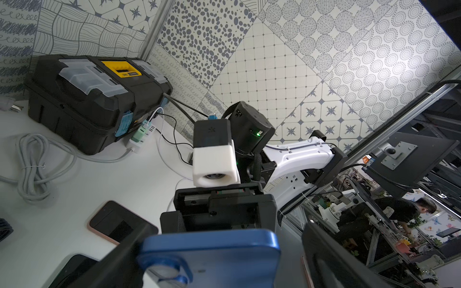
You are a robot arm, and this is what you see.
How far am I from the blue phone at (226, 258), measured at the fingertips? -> Around 1.9 centimetres
